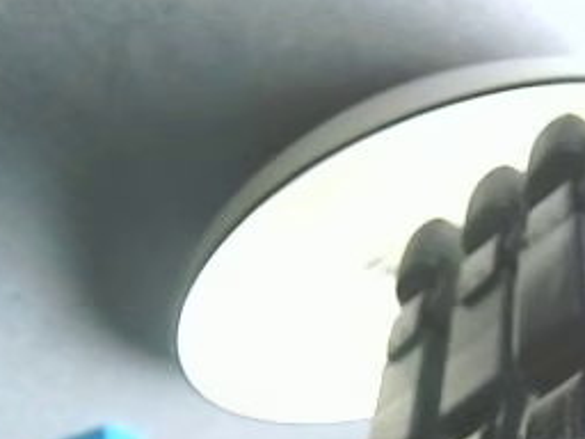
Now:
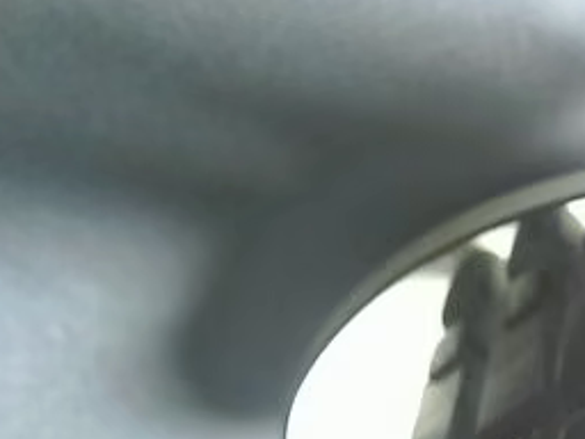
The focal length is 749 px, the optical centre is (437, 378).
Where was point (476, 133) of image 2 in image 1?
[334, 6]
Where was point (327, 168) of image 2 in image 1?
[184, 62]
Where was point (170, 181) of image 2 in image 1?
[22, 94]
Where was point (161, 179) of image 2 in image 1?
[11, 93]
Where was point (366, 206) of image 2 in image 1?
[240, 103]
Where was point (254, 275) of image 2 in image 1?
[146, 195]
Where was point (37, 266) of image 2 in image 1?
out of view
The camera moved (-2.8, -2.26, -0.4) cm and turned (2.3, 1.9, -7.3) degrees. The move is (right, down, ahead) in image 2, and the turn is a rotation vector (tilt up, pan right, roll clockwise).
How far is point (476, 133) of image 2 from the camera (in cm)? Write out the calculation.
Match in image 1: (334, 6)
Lens distortion: small
With the camera's turn undone = (334, 6) rotated by (-2.3, -1.9, 7.3) degrees = (356, 30)
Disparity in x = 356 - 476 = -120 px
Pixels from centre = 356 - 437 = -81 px
Depth = (focal length * move right - pixels from centre * move ahead) / disparity = (749 * (-2.8) - (-81) * (-0.4)) / (-120) = (-2097.2 - 32.4) / (-120) = -2129.6 / (-120) = 17.7 cm
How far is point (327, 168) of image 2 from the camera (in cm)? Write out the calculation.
Match in image 1: (184, 62)
Lens distortion: small
With the camera's turn undone = (184, 62) rotated by (-2.3, -1.9, 7.3) degrees = (201, 63)
Disparity in x = 201 - 327 = -126 px
Pixels from centre = 201 - 437 = -236 px
Depth = (focal length * move right - pixels from centre * move ahead) / disparity = (749 * (-2.8) - (-236) * (-0.4)) / (-126) = (-2097.2 - 94.4) / (-126) = -2191.6 / (-126) = 17.4 cm
